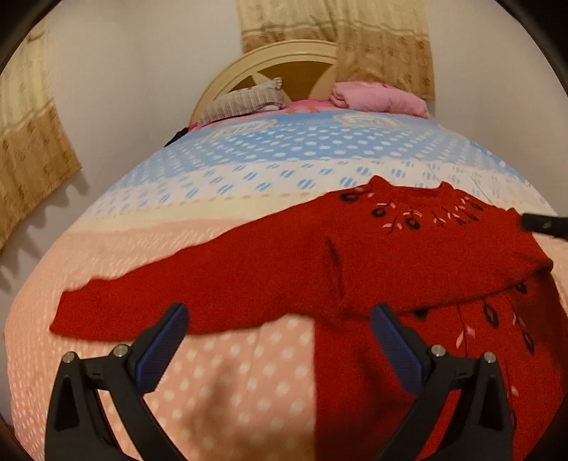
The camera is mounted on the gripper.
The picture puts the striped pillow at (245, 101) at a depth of 122.7cm.
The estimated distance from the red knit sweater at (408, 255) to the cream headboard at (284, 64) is 167.7cm.
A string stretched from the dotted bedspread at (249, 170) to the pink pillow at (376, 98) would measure 102.3cm.
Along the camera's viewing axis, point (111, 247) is 32.2cm out.
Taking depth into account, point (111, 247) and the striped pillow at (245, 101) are 131.7cm apart.
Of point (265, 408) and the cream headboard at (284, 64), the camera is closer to point (265, 408).
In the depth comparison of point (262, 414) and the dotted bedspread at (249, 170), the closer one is point (262, 414).
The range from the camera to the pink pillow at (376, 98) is 92.6cm.
